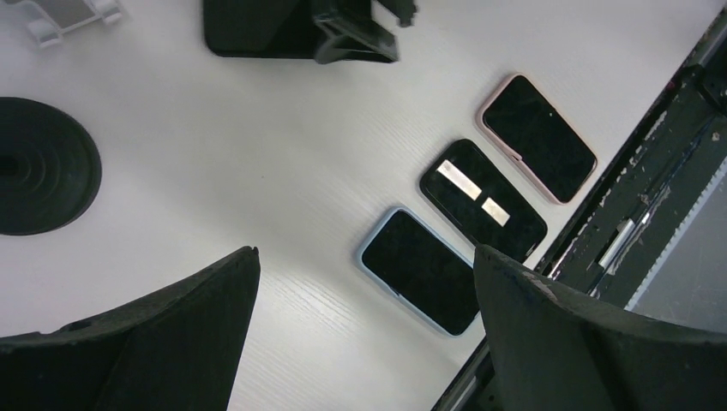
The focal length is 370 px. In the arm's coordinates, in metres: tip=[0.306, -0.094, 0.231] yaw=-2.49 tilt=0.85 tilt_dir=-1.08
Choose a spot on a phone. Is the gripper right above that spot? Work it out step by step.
Phone: pixel (521, 122)
Spot straight below the gripper: (324, 215)
Gap right in the picture ≈ 0.213 m
Gap up in the picture ≈ 0.098 m
Picture right, in the arm's axes = (cos(yaw), sin(yaw)) = (cos(-2.49), sin(-2.49)) = (-0.795, -0.606)
Picture up, in the arm's axes = (-sin(yaw), cos(yaw)) = (0.606, -0.795)
Move = gap right * picture right + gap up * picture up = 0.213 * (-0.795, -0.606) + 0.098 * (0.606, -0.795) = (-0.110, -0.207) m
Goal = tip + move = (0.306, -0.094) + (-0.110, -0.207) = (0.196, -0.301) m
Distance to move = sqrt((-0.110)^2 + (-0.207)^2) = 0.234 m
Lined up (within 0.02 m)? 0.234 >= 0.02, so no
